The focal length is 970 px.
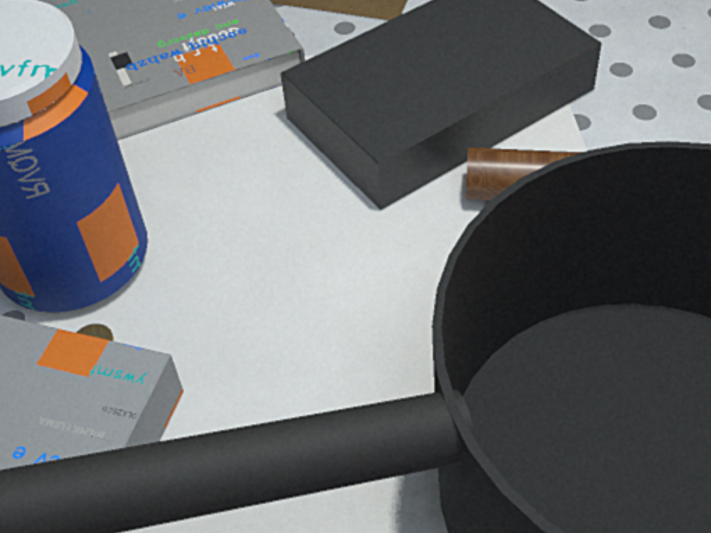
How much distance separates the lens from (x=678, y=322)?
410 millimetres

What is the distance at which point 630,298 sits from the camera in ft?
1.361

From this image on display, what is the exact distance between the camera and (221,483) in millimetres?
265

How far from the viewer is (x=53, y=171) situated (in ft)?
1.219

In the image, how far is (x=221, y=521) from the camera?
371mm

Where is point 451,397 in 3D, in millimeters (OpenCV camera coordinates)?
(28, 38, 288)

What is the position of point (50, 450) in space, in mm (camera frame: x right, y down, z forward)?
(-111, 67, 361)

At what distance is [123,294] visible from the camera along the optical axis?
0.442m

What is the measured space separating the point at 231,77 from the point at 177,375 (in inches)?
7.26

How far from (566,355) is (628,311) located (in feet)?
0.119

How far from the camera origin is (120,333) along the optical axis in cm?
42.8

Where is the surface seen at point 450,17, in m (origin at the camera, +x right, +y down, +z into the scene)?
(0.050, -0.131, 0.506)

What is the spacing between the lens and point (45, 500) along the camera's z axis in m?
0.253

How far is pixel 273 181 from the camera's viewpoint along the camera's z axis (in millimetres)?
482
